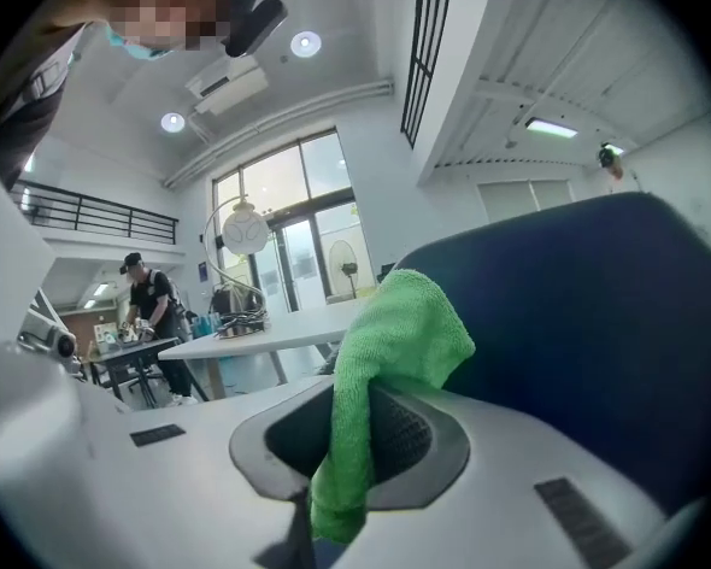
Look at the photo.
Pixel (210, 298) sits 3.5 metres from the camera.
Judging by eye, pixel (250, 279) is 3.7 metres from the camera.
Pixel (200, 248) appears at a camera distance of 3.5 metres.
